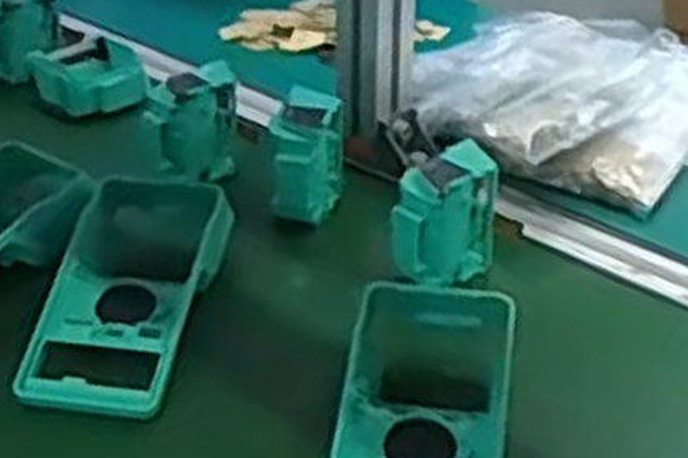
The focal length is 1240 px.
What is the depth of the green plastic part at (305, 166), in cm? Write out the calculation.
Edges: (305, 88), (305, 226)
True size ~ 9.3 cm
Apparent size = 226 - 88 = 138 px
Distance = focal length * true size / apparent size = 1240 * 9.3 / 138 = 83.6 cm
